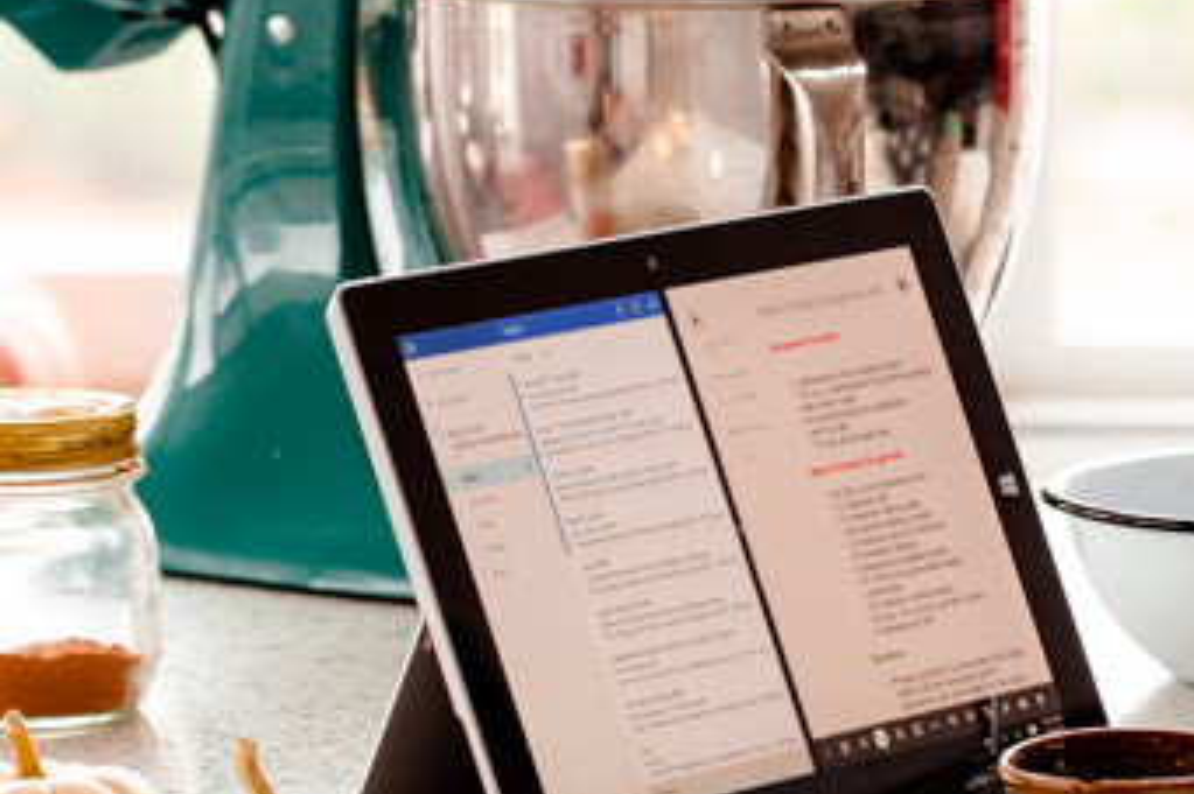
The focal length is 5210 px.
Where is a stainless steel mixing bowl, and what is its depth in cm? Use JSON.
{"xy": [723, 78], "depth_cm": 182.8}
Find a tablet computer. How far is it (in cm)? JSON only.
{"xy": [709, 543], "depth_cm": 165.3}
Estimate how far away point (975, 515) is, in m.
1.722
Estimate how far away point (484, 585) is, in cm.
160.2
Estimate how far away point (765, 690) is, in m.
1.648
